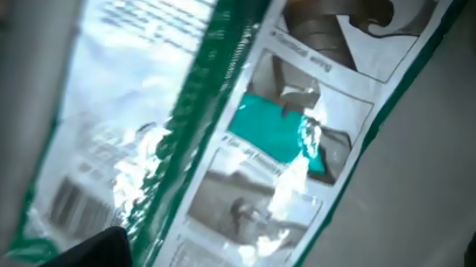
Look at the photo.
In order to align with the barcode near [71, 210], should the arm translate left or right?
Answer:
Left
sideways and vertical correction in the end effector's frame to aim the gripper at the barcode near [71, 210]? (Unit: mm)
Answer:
Left: 112 millimetres, down: 55 millimetres
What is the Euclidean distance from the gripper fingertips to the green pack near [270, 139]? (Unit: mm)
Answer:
70 millimetres
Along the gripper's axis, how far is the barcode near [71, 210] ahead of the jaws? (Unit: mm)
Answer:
79 millimetres
